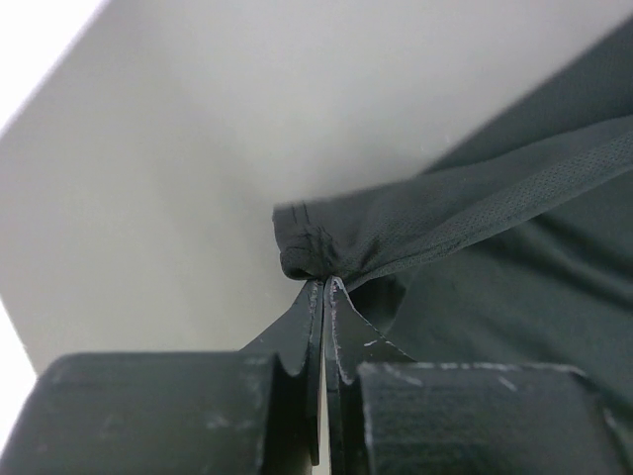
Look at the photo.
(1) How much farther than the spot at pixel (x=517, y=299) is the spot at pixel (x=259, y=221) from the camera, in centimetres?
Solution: 5.4
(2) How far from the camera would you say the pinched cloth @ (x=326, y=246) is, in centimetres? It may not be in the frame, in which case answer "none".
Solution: 18.0
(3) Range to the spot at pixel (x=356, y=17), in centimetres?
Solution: 23.4
